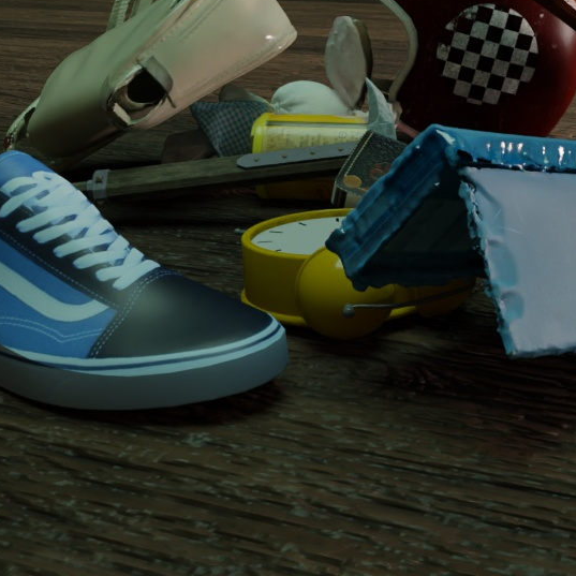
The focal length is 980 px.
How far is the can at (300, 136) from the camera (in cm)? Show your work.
Edges: (251, 129), (367, 129)
Actual span ≈ 8.9 cm
Span in the image = 367 − 251 = 116 px
Depth = focal length × actual span ÷ span in the image = 980 × 8.9 ÷ 116 = 75.2 cm
